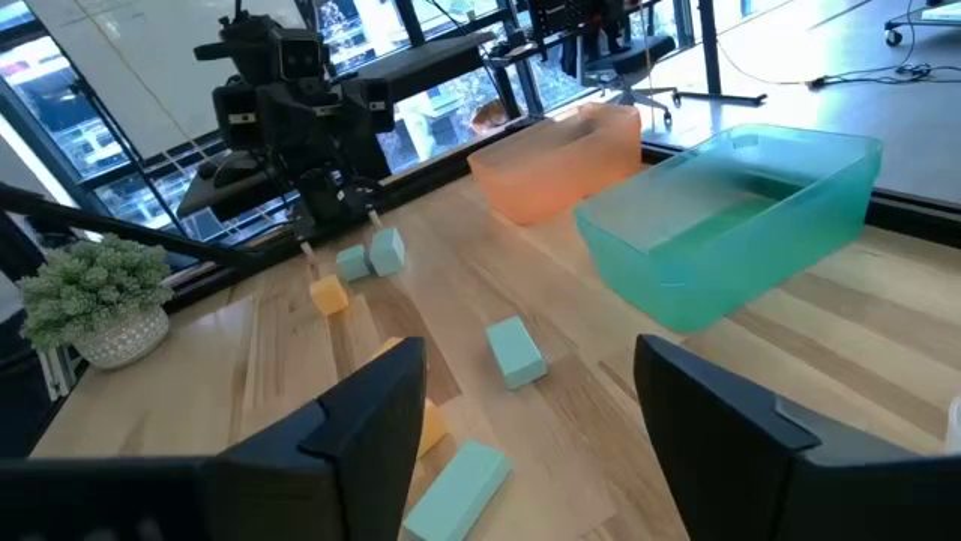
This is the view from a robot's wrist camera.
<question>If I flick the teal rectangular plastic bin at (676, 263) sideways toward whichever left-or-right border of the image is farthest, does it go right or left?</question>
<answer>left</answer>
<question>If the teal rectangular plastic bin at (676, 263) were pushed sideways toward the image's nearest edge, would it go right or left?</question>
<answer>right</answer>
